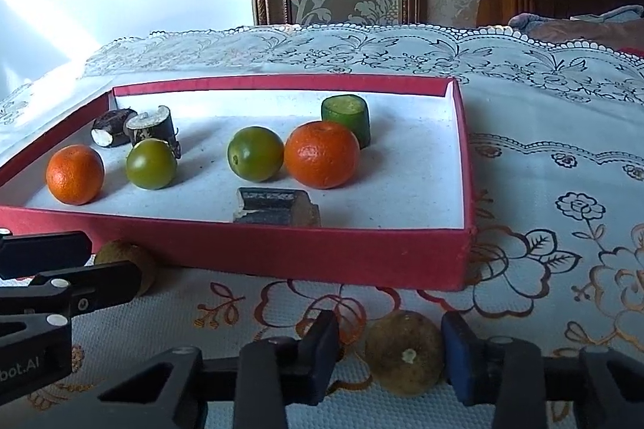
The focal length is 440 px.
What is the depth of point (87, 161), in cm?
23.3
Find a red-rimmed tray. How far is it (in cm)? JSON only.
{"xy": [377, 243], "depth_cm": 17.2}
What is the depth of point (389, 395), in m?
0.148
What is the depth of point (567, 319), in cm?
17.1
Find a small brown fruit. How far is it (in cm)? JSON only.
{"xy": [403, 352], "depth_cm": 13.8}
